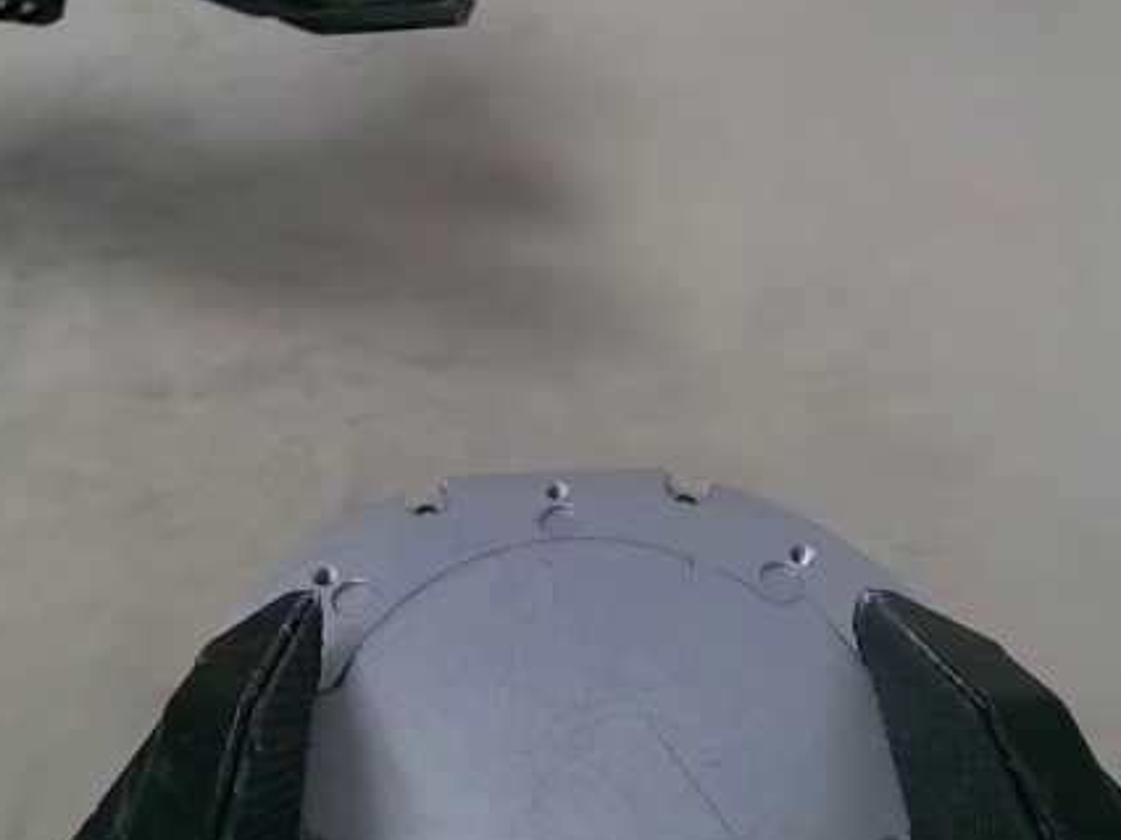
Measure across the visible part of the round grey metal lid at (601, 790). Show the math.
Physical span ≈ 5.2 cm
Endpoints: (307, 795), (896, 786)
Span in pixels = √((896 − 307)² + (795 − 786)²) = 589 px
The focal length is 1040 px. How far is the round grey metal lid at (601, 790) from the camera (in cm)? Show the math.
Distance = focal length × physical span / span in pixels = 1040 × 5.2 / 589 = 9.2 cm
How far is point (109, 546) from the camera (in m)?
0.16
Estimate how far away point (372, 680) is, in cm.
10.1
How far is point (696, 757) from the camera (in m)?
0.09
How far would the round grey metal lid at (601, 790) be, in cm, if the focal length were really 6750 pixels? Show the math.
Distance = focal length × physical span / span in pixels = 6750 × 5.2 / 589 = 59.6 cm
